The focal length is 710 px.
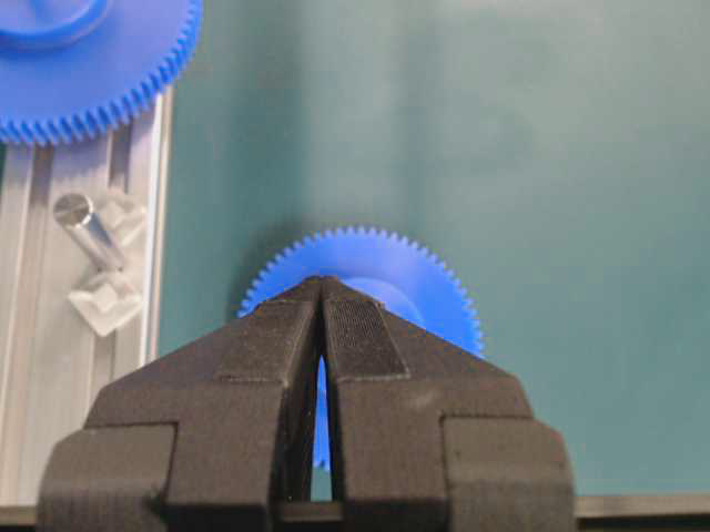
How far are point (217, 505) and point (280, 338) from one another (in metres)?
0.04

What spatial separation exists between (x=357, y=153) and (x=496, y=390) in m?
0.25

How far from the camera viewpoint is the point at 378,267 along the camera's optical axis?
303 millimetres

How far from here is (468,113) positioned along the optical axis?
34.4 cm

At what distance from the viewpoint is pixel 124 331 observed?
273 mm

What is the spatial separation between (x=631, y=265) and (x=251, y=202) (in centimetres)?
17.9

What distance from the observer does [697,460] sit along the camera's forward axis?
0.30m

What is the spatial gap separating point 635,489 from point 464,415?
0.813 feet

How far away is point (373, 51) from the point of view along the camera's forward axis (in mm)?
350

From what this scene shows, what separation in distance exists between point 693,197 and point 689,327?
65 mm

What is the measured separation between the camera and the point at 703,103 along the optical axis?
356 mm

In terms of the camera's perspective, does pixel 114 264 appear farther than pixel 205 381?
Yes

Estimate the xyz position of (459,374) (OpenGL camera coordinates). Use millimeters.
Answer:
(17, -16, -100)

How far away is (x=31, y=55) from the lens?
27.1cm

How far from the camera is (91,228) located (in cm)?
23.7

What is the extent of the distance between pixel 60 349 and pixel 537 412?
0.20m

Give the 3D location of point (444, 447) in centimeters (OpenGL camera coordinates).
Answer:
(1.3, -2.3, -8.7)

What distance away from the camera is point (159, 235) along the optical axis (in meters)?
0.30

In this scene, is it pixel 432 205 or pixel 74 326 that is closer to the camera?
pixel 74 326

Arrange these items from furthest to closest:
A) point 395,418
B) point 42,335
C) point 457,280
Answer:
point 457,280, point 42,335, point 395,418

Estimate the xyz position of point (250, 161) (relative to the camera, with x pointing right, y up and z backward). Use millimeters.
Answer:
(-43, 46, -328)

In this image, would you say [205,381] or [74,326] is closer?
[205,381]

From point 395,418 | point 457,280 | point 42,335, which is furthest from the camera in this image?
point 457,280
